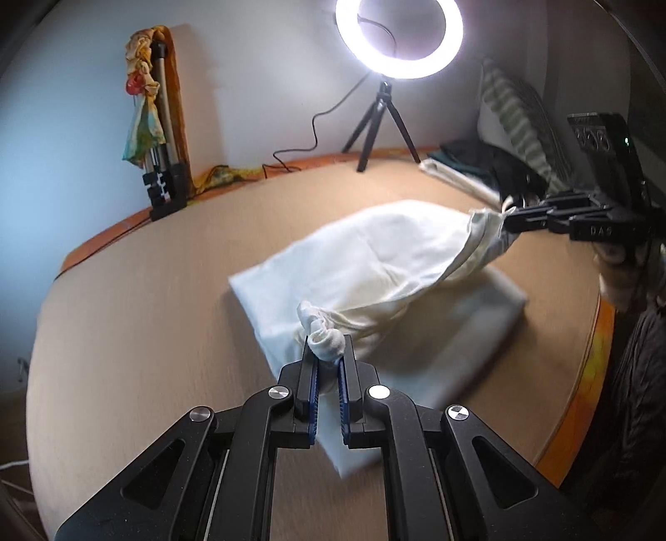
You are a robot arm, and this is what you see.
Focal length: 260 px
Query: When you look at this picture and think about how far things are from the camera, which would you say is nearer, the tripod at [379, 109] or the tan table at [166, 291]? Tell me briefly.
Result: The tan table, it seems.
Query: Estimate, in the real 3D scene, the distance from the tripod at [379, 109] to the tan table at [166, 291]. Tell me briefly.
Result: Around 19.0 inches.
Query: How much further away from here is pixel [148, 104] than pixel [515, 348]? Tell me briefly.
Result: It's 2.1 inches deeper.
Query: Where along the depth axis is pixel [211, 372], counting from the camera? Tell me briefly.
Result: It's 6.7 inches away.
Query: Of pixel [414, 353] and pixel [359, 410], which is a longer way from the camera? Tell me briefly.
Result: I'd go with pixel [414, 353].
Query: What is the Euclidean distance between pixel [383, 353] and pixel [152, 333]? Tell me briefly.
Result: roughly 8.0 inches
